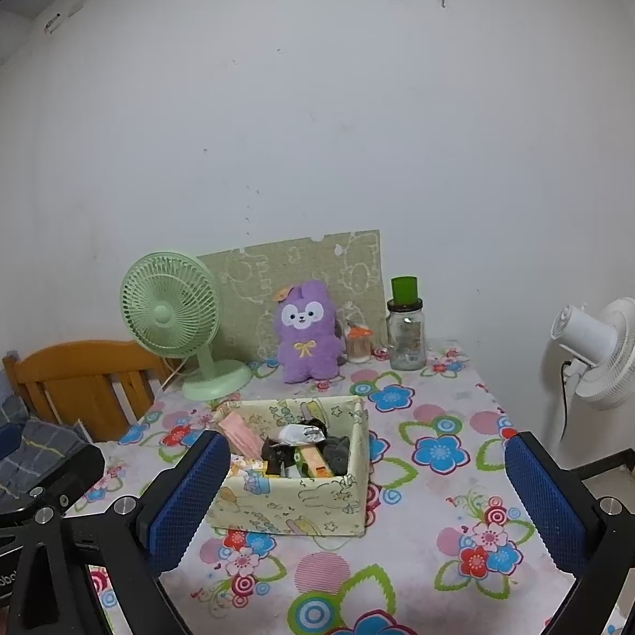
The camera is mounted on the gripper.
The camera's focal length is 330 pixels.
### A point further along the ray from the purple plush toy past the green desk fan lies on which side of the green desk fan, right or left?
left

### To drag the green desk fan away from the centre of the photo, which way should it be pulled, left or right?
left

